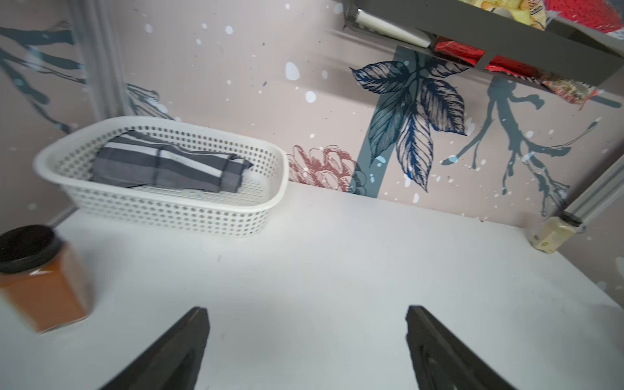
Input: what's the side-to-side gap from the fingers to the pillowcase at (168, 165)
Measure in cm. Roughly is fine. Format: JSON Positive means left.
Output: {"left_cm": 26}
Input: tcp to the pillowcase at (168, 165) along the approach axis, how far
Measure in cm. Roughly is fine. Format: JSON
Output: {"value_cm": 31}
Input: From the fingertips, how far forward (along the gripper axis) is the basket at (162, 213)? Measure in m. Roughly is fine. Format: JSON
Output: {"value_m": 0.22}
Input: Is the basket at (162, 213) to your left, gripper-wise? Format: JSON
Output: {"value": true}
